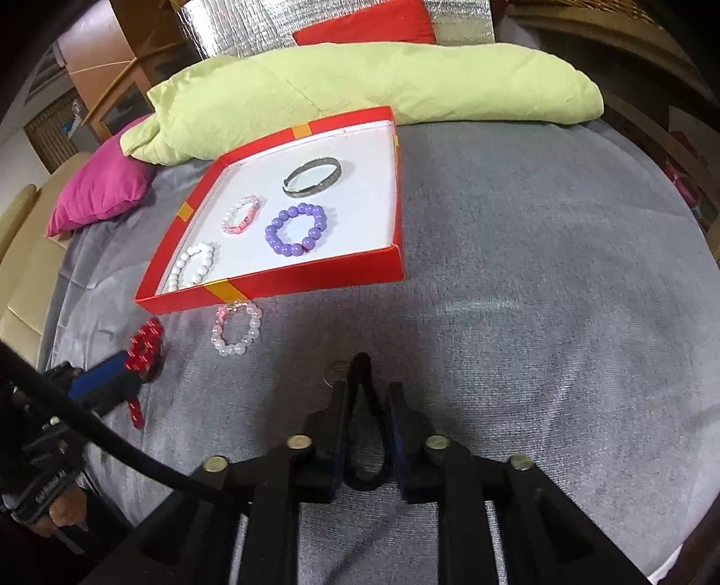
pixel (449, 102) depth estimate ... 25.4 centimetres.
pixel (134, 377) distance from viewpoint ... 12.1 centimetres.
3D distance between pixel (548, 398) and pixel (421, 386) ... 7.0 centimetres.
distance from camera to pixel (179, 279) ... 24.1 centimetres.
